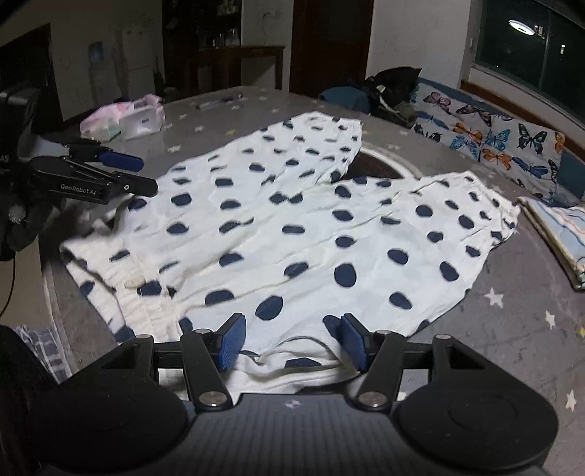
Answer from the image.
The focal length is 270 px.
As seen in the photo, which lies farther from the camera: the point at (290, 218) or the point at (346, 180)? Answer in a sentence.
Of the point at (290, 218) and the point at (346, 180), the one with the larger depth is the point at (346, 180).
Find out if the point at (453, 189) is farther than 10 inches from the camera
Yep.
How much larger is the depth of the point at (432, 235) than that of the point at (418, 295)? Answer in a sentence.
The range offset of the point at (432, 235) beyond the point at (418, 295) is 2.2 inches.
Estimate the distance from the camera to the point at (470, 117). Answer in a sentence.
In this image, the depth of the point at (470, 117) is roughly 51.3 inches.
